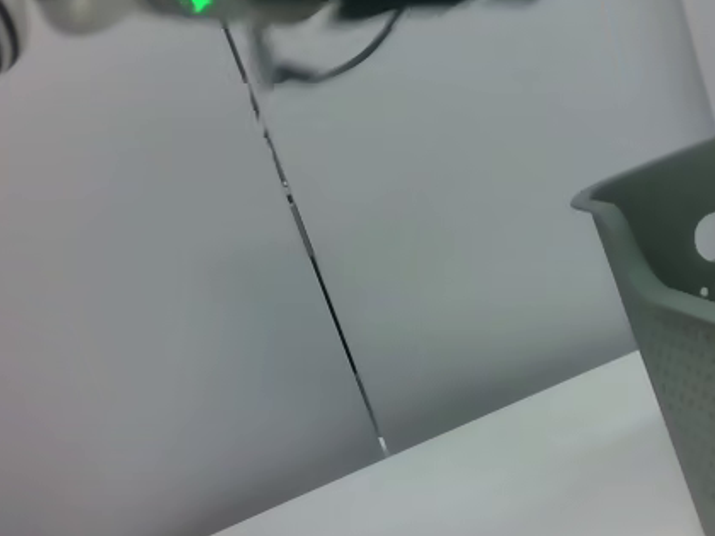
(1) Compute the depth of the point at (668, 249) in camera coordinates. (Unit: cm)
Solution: 53.5 centimeters
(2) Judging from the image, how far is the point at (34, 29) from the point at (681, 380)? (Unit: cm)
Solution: 54.9 centimeters
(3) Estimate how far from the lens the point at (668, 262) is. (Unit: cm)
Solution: 53.6 centimeters
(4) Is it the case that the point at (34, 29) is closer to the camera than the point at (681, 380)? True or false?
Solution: false
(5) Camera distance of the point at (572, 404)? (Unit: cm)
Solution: 77.6 centimeters
